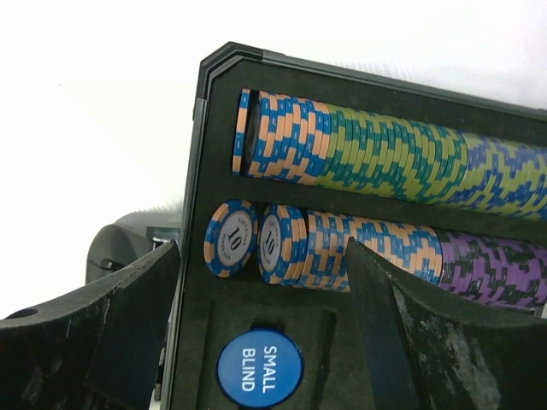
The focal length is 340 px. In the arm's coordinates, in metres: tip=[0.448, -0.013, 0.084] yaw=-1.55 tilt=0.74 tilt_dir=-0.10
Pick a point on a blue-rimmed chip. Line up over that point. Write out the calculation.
Blue-rimmed chip: at (232, 230)
Spot straight below the gripper: (259, 238)
Offset right in the picture: about -0.013 m
Offset up in the picture: about 0.006 m
Picture right, in the arm's axes = (cos(yaw), sin(yaw)) = (cos(-1.55), sin(-1.55)) = (0.021, -1.000)
Picture up, in the arm's axes = (-sin(yaw), cos(yaw)) = (1.000, 0.021)
Move = offset right * picture right + offset up * picture up = -0.013 * (0.021, -1.000) + 0.006 * (1.000, 0.021) = (0.006, 0.013) m
New position = tip + move = (0.448, -0.013) + (0.006, 0.013) = (0.454, 0.000) m
Distance to move = sqrt(0.006^2 + 0.013^2) = 0.014 m
Lined up before the move (within 0.02 m)? 0.014 < 0.02, so yes
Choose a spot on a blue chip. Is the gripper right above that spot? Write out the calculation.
Blue chip: at (259, 366)
Spot straight below the gripper: (259, 238)
Offset right in the picture: about -0.001 m
Offset up in the picture: about -0.078 m
Picture right, in the arm's axes = (cos(yaw), sin(yaw)) = (cos(-1.55), sin(-1.55)) = (0.021, -1.000)
Picture up, in the arm's axes = (-sin(yaw), cos(yaw)) = (1.000, 0.021)
Move = offset right * picture right + offset up * picture up = -0.001 * (0.021, -1.000) + (-0.078) * (1.000, 0.021) = (-0.078, -0.001) m
New position = tip + move = (0.448, -0.013) + (-0.078, -0.001) = (0.370, -0.014) m
Distance to move = sqrt((-0.078)^2 + (-0.001)^2) = 0.078 m
Lined up (within 0.02 m)? 0.078 >= 0.02, so no
